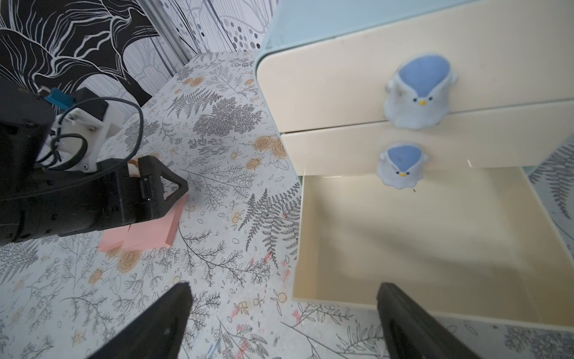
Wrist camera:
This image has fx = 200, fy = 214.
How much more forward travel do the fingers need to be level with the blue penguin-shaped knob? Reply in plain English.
To be level with the blue penguin-shaped knob, the gripper must still advance 33 millimeters.
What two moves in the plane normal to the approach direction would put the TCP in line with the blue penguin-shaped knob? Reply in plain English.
Aiming the tool tip at the blue penguin-shaped knob without moving forward requires 58 millimeters to the right and 81 millimeters up.
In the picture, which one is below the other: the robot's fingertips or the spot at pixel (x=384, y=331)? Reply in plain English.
In the picture, the spot at pixel (x=384, y=331) is below the robot's fingertips.
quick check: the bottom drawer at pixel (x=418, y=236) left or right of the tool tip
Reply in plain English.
The side of the gripper that the bottom drawer is on is the right.
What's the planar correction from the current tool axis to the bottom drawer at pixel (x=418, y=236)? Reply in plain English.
The in-plane displacement from the gripper axis to the bottom drawer at pixel (x=418, y=236) amounts to 123 millimeters to the right and 39 millimeters down.
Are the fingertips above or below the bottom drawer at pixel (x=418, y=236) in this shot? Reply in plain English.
In the shot, the fingertips are below the bottom drawer at pixel (x=418, y=236).
